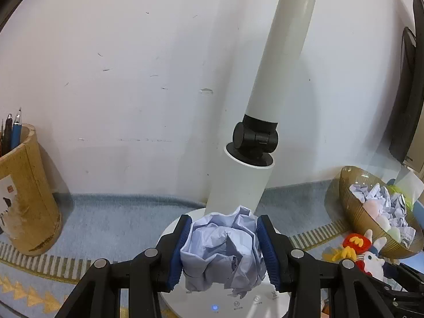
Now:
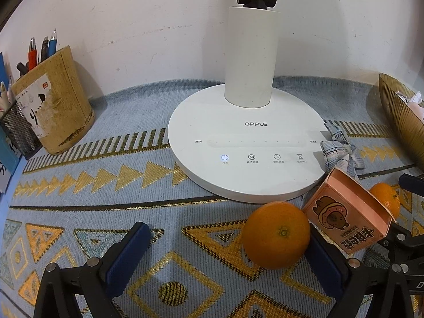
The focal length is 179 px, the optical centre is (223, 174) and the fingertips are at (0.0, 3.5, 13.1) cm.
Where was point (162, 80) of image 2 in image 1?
[133, 193]
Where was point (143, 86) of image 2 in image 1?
[113, 196]
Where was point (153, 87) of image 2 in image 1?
[123, 198]
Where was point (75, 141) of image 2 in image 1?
[46, 249]
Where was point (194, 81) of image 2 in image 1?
[167, 199]
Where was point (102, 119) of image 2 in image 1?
[71, 227]
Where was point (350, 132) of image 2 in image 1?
[312, 242]
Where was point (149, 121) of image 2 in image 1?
[126, 248]
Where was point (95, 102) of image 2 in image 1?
[60, 197]
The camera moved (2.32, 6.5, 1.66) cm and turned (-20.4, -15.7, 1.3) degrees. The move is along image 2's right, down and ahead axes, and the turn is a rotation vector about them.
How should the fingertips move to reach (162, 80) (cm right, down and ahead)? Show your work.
Match in image 1: (133, 193)
Lens distortion: too large to triangulate
Depth ≈ 18.1 cm
Right of the camera ≈ -7.2 cm
Down from the camera ≈ -11.0 cm
Offset = (right, down, depth) − fingertips = (-7.2, -11.0, 18.1) − (0.0, 3.5, 13.1) = (-7.2, -14.5, 5.0) cm
Would the fingertips close on that exact spot? no
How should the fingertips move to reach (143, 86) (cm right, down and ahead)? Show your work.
Match in image 1: (113, 196)
Lens distortion: too large to triangulate
Depth ≈ 18.0 cm
Right of the camera ≈ -9.7 cm
Down from the camera ≈ -10.5 cm
Offset = (right, down, depth) − fingertips = (-9.7, -10.5, 18.0) − (0.0, 3.5, 13.1) = (-9.7, -14.0, 4.9) cm
Would the fingertips close on that exact spot? no
